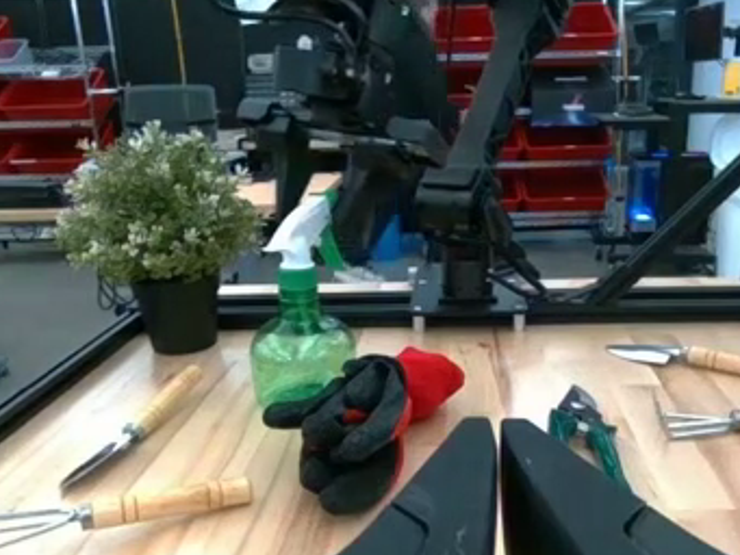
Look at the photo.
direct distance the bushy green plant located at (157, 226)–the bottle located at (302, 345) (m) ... 0.203
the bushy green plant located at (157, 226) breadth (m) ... 0.143
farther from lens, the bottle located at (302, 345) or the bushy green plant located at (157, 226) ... bushy green plant
